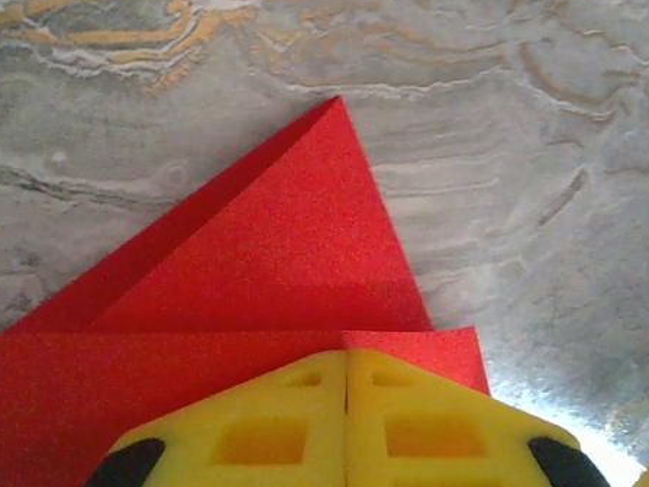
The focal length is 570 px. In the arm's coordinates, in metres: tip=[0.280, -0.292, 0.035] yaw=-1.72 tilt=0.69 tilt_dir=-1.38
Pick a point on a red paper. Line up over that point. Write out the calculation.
Red paper: at (47, 400)
Going straight down, the gripper lands at: (279, 334)
Gap right in the image ~ -0.044 m
Gap up in the image ~ 0.016 m, ignoring height (the point only appears below the landing spot because of the viewpoint)
Image right, in the arm's axes = (cos(yaw), sin(yaw)) = (cos(-1.72), sin(-1.72)) = (-0.149, -0.989)
Image up, in the arm's axes = (-sin(yaw), cos(yaw)) = (0.989, -0.149)
Move = gap right * image right + gap up * image up = -0.044 * (-0.149, -0.989) + 0.016 * (0.989, -0.149) = (0.022, 0.041) m
Target = tip + move = (0.280, -0.292) + (0.022, 0.041) = (0.302, -0.251) m
Distance to move = sqrt(0.022**2 + 0.041**2) = 0.047 m
Lined up already (within 0.02 m)? 0.047 >= 0.02, so no
